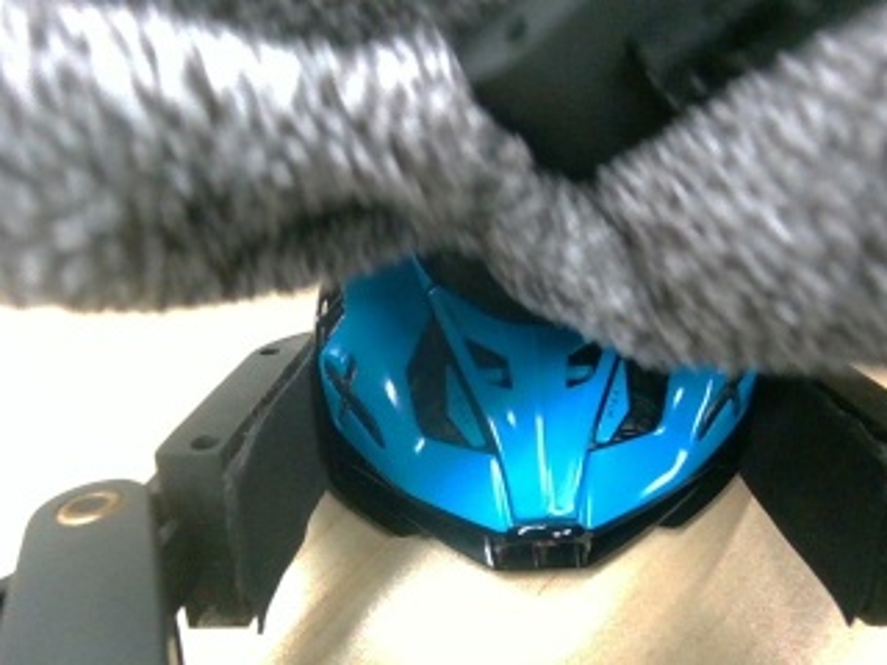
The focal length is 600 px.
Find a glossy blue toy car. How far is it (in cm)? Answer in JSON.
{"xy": [516, 447], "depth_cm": 7.6}
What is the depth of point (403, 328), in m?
0.080
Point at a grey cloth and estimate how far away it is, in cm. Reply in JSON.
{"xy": [810, 214], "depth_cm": 4.9}
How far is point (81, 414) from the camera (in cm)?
11.0
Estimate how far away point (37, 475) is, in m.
0.104
